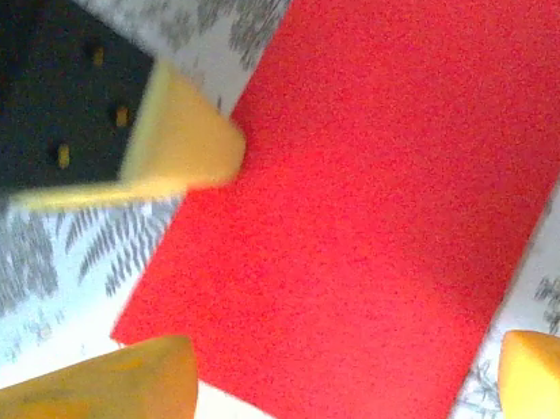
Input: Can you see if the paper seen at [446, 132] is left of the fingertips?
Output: Nope
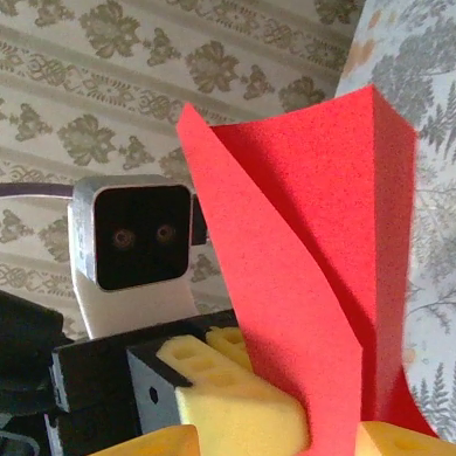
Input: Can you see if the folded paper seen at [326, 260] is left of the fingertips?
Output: Nope
